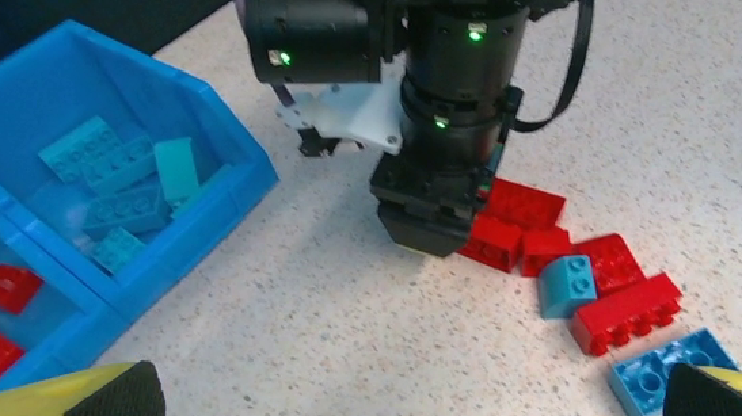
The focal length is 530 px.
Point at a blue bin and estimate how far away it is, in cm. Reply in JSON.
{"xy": [75, 75], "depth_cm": 48.5}
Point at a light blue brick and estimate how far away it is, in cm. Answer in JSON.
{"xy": [139, 210], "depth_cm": 43.3}
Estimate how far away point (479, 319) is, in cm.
36.1
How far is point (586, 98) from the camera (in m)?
0.480
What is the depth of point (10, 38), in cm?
51.0
